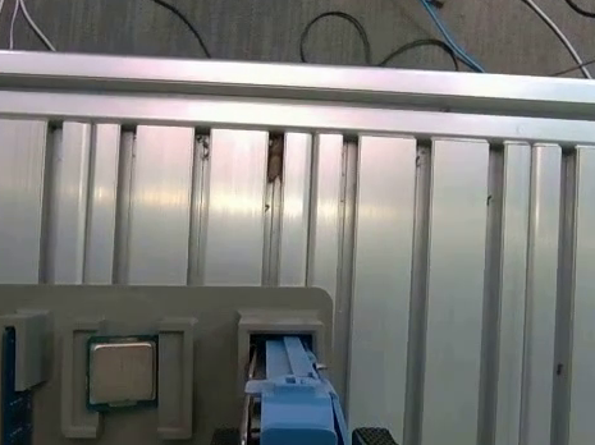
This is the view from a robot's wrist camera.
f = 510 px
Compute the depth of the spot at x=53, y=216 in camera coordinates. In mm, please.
269
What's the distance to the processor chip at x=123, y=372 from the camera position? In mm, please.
243
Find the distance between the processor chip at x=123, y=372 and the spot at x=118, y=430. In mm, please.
33
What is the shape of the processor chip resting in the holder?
Square
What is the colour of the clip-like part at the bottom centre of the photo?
Light blue
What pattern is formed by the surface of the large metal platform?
Parallel ridges and grooves
